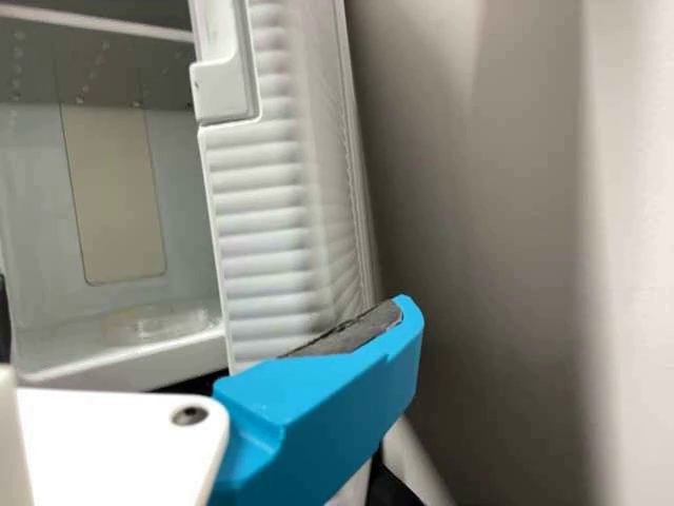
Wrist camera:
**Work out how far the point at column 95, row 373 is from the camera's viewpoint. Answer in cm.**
38.1 centimeters.

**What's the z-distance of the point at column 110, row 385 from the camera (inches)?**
15.2 inches.

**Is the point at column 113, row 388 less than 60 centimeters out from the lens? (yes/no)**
Yes.

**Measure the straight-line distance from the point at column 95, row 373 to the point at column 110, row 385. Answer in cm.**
1.5 centimeters.

